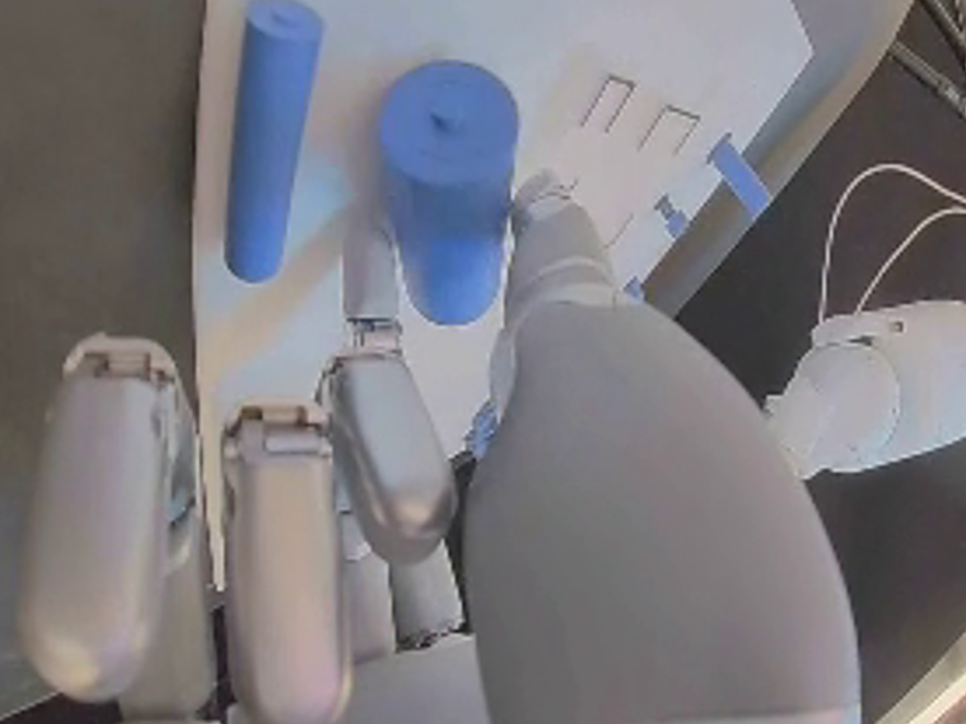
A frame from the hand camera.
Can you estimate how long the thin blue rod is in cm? about 4.9 cm
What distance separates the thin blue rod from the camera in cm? about 7.9 cm
